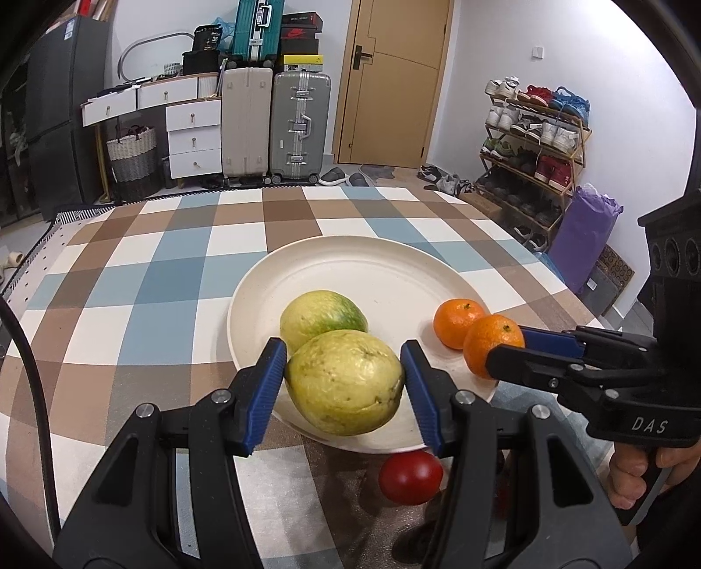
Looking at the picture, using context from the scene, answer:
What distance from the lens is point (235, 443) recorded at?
0.197ft

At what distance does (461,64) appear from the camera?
1.93 meters

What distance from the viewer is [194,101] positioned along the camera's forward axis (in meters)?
1.39

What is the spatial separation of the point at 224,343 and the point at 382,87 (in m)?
2.71

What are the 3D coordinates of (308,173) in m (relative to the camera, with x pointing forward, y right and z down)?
(1.911, -0.259, -0.759)

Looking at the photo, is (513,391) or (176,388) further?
(513,391)

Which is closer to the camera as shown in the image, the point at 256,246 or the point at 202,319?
the point at 202,319

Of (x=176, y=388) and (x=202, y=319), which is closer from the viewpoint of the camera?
(x=176, y=388)

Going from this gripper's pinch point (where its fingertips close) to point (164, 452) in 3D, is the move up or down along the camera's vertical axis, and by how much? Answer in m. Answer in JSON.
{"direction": "down", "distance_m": 0.018}

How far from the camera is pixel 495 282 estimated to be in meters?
0.34

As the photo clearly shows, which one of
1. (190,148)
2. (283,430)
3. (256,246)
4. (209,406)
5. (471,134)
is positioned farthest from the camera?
(471,134)

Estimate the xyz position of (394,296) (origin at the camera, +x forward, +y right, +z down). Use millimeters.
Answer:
(281, 54, 22)

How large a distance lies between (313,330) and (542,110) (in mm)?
2016

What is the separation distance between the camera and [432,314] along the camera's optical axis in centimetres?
26.4

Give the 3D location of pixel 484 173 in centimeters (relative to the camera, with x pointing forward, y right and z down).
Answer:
(192.8, 118.3, -85.5)

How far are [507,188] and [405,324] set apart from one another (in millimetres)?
2034

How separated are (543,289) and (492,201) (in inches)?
69.75

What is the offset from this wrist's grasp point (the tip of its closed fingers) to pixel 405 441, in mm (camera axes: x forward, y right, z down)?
(13, 39, 70)

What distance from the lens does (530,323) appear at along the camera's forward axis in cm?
27.9

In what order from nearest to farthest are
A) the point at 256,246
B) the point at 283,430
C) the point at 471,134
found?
the point at 283,430 < the point at 256,246 < the point at 471,134

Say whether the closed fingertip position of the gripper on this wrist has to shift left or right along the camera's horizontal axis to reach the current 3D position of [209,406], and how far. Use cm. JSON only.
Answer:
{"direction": "left", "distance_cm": 4.0}

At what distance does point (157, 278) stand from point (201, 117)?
183.4 cm

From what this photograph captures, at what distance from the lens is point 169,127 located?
1.43m

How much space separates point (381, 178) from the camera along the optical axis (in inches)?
93.31

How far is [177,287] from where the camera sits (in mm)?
254

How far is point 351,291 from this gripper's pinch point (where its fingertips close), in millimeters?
144

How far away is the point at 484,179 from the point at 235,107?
6.478ft
